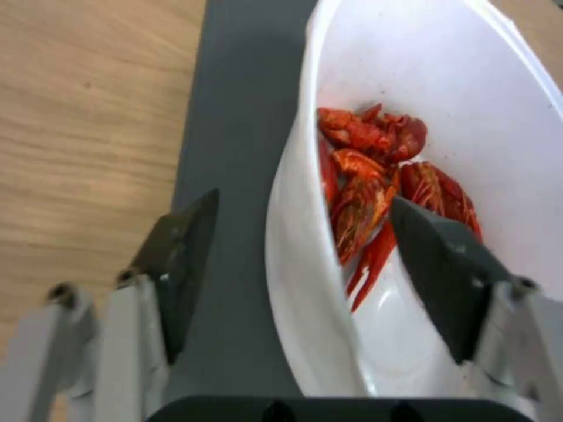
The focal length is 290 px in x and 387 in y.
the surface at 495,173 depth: 22.1 centimeters
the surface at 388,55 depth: 20.7 centimeters
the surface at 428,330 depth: 22.5 centimeters
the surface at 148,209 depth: 16.6 centimeters
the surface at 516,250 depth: 21.2 centimeters
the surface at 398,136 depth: 22.6 centimeters
